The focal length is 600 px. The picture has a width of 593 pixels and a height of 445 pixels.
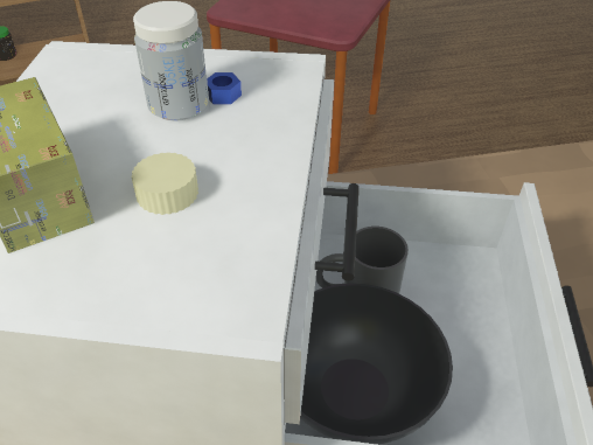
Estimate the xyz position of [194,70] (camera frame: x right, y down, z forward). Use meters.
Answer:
(-0.093, -0.139, 0.544)

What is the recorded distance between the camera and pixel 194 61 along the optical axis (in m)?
0.539

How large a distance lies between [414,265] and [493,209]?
0.118 meters

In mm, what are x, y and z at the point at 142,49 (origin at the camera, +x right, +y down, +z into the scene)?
(-136, -153, 524)

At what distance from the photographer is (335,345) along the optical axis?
0.677 meters

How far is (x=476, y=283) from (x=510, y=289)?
4.6cm

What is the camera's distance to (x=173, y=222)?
0.477 meters

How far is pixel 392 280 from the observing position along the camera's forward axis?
2.204 ft

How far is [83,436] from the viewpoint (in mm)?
504

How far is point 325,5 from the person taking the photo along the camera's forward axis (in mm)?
1686

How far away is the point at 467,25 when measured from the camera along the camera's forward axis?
2582 millimetres

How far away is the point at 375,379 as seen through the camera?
655 millimetres

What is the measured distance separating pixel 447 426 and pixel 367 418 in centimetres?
8.2

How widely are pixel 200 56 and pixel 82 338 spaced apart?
0.278 metres

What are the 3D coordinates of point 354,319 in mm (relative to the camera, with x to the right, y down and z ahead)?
(65, 109, 679)

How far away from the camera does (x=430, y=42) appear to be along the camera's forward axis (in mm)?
2474
